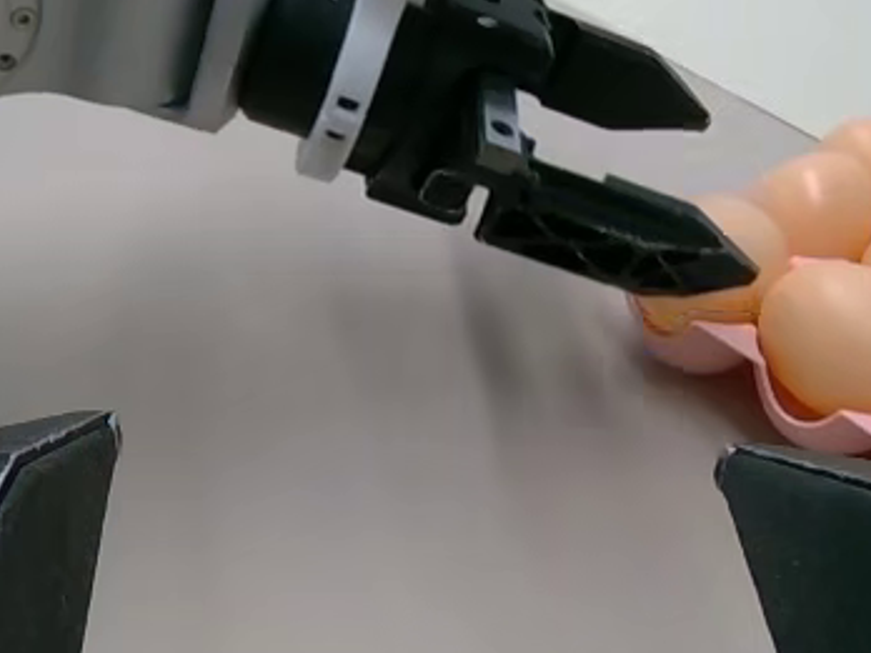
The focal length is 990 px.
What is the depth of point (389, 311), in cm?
31.7
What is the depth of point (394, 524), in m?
0.257
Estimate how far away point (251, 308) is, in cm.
31.4
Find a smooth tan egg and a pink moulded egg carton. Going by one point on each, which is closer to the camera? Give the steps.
Smooth tan egg: pixel (849, 339), depth ≈ 25.0 cm
Pink moulded egg carton: pixel (709, 346), depth ≈ 28.0 cm
Depths: 25.0 < 28.0
Answer: smooth tan egg
